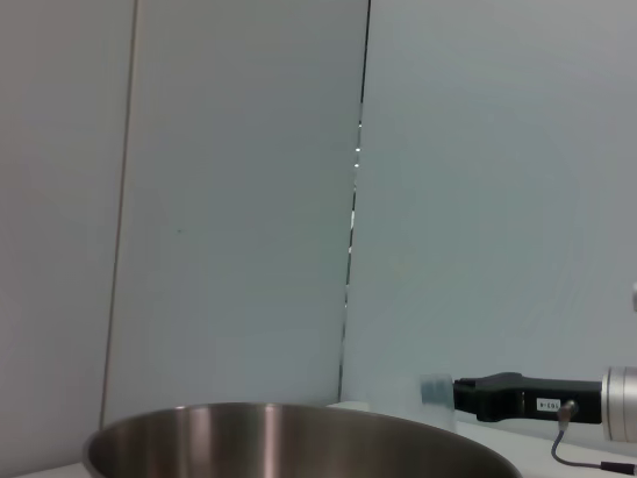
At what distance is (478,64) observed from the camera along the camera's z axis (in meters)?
0.89

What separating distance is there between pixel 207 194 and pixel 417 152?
0.32 meters

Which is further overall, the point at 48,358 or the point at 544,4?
the point at 544,4

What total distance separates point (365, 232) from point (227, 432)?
1.802 feet

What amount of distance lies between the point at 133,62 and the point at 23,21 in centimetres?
10.8

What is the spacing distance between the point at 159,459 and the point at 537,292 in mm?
563

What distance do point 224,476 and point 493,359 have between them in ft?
1.68

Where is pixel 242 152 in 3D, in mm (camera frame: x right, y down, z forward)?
(-82, -93, 767)

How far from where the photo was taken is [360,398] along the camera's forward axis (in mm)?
933

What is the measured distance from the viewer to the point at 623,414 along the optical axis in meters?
0.56

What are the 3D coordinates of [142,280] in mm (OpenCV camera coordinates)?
(-164, 39, 658)

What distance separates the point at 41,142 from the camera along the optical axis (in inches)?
22.36

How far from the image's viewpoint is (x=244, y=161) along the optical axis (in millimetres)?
769

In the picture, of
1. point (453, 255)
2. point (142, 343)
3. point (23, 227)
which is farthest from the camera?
point (453, 255)

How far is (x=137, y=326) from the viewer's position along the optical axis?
25.80 inches

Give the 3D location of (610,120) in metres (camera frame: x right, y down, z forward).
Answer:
(0.327, -0.133, 0.806)

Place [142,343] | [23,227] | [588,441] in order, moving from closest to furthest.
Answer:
[23,227] → [142,343] → [588,441]

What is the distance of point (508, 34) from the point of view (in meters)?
0.87

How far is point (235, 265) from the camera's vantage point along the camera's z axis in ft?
2.50

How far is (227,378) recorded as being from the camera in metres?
0.76

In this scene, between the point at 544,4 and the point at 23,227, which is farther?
the point at 544,4

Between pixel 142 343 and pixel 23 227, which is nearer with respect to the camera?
pixel 23 227

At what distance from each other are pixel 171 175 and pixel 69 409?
233 mm
